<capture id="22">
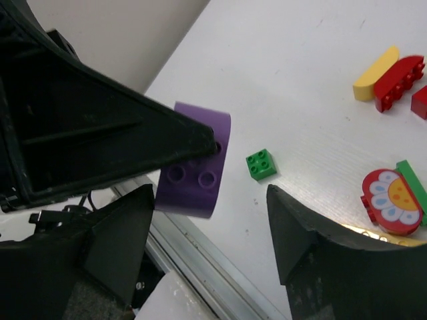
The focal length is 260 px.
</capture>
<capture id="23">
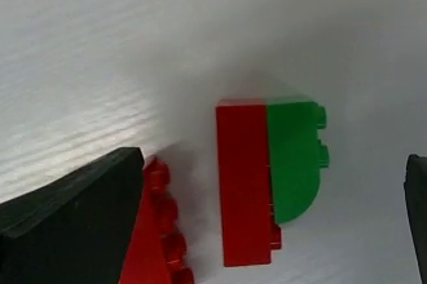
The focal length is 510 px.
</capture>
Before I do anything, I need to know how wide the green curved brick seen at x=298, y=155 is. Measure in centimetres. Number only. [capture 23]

2.5

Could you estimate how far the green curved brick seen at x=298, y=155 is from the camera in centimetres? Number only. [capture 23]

19.7

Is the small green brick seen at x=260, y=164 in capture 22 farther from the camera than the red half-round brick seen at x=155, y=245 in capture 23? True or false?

true

